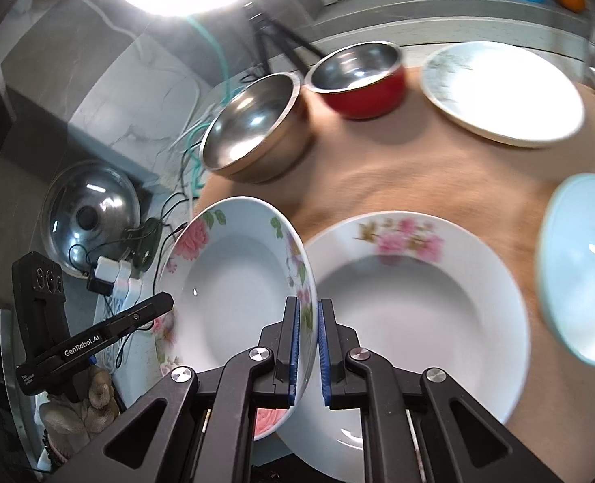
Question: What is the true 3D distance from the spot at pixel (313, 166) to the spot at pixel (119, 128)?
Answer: 46.8 centimetres

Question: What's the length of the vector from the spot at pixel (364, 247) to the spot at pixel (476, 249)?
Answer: 8.0 centimetres

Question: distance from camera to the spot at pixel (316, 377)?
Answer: 17.4 centimetres

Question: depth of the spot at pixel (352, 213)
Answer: 21.7 centimetres

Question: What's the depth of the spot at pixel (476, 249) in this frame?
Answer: 12.7 centimetres

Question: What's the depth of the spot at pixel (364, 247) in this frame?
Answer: 17.6 centimetres

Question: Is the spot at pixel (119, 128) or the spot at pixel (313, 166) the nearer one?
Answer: the spot at pixel (313, 166)

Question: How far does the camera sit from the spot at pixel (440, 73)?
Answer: 19.6 centimetres

